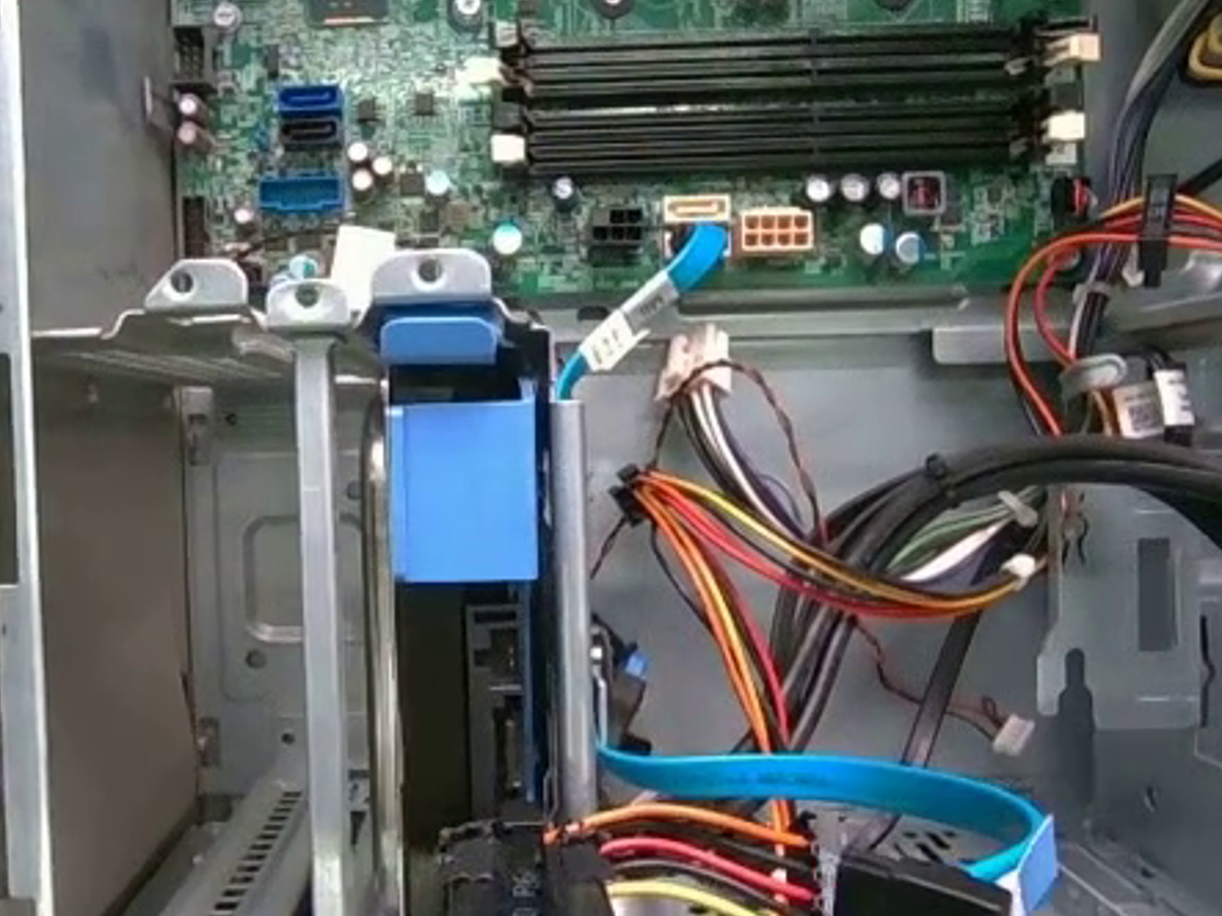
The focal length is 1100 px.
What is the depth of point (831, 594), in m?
0.24
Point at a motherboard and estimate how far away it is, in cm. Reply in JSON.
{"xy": [547, 26], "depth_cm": 29.8}
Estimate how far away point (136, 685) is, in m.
0.26
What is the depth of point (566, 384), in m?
0.25
